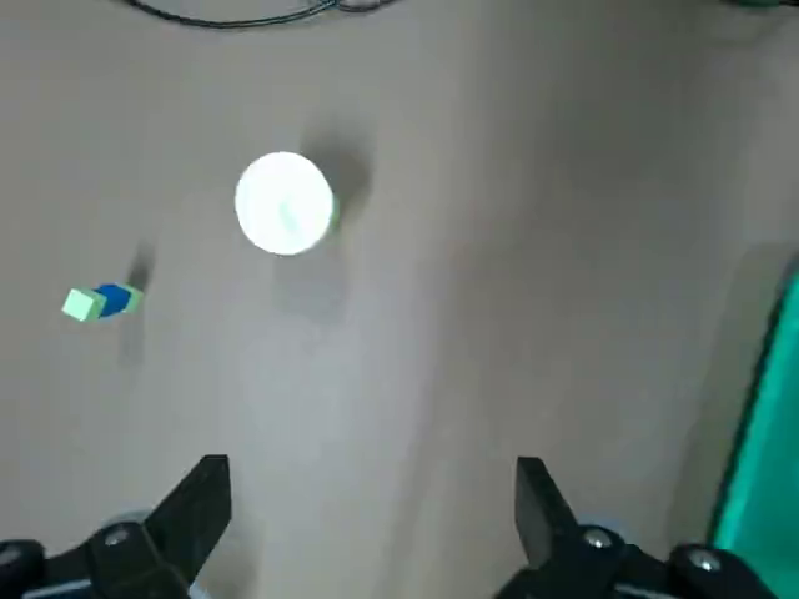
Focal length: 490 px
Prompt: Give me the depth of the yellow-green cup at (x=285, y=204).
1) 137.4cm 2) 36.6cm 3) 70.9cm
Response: 2

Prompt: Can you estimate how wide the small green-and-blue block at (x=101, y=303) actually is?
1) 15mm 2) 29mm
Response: 2

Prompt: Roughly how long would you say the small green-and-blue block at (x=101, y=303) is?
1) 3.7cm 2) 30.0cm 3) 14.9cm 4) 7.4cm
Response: 4

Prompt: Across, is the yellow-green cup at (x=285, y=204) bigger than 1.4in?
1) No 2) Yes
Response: 2

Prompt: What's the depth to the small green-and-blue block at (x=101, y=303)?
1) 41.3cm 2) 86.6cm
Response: 1

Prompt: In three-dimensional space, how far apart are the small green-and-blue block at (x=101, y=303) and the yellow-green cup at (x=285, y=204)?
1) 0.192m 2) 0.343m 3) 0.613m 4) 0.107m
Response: 1

